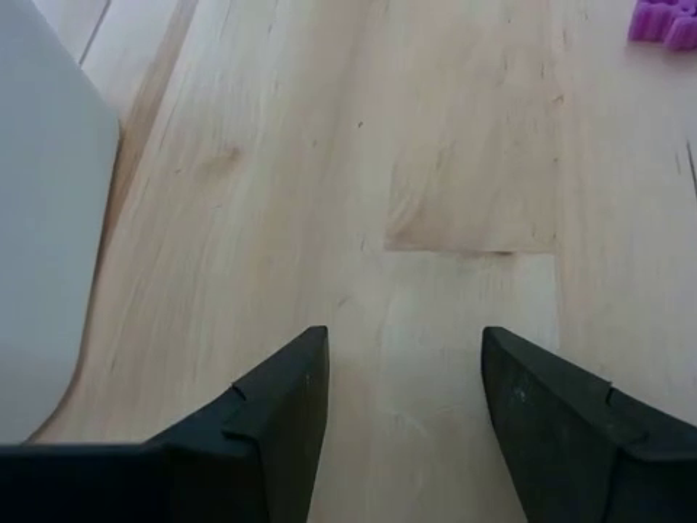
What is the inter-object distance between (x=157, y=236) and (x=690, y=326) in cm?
14.3

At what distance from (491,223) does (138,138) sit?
0.122 metres

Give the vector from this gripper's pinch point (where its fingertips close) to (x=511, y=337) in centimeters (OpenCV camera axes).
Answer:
(2.1, -0.4, -1.1)

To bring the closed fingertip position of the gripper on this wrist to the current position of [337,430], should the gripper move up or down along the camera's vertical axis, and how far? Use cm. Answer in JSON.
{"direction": "down", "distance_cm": 1.9}

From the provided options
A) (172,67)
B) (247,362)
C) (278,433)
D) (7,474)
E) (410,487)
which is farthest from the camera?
(172,67)

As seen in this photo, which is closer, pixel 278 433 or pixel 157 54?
pixel 278 433

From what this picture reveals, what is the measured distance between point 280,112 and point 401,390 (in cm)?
9.8

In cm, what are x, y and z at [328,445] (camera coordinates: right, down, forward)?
(-0.4, 4.2, 10.8)

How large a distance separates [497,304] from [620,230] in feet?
0.119

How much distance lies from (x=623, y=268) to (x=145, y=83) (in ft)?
0.558

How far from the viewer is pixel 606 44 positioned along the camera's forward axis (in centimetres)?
13.9

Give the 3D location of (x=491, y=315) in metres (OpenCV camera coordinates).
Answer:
(0.035, 0.013, 0.112)

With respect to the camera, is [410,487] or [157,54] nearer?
[410,487]

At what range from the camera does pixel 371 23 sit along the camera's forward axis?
0.540 feet

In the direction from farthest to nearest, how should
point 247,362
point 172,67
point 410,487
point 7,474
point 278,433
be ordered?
point 172,67
point 247,362
point 410,487
point 278,433
point 7,474

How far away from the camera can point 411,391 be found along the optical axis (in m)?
0.109

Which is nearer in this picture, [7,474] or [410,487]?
[7,474]

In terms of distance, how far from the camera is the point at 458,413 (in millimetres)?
105

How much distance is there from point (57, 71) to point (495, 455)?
15.5 cm

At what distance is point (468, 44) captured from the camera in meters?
0.151

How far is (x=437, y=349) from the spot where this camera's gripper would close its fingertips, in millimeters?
8

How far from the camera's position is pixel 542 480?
7.6cm

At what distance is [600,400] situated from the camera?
0.069 m

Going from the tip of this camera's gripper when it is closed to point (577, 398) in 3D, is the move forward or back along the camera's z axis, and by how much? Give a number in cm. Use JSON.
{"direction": "back", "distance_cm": 4.0}

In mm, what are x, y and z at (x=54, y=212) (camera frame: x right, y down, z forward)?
(-79, -13, 129)

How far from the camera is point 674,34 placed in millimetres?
129

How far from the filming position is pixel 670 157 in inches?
4.70
